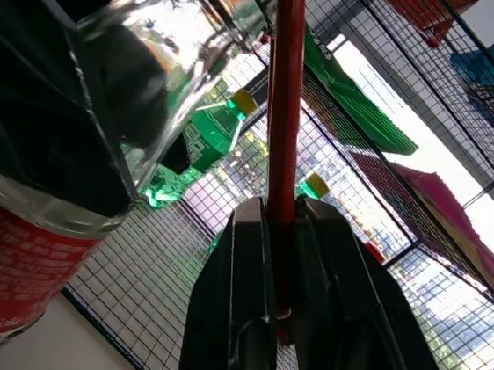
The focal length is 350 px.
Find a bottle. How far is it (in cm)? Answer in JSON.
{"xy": [212, 132], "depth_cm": 34.8}
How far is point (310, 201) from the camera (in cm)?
9.0
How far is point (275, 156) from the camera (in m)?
0.080
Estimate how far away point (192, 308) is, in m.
0.063
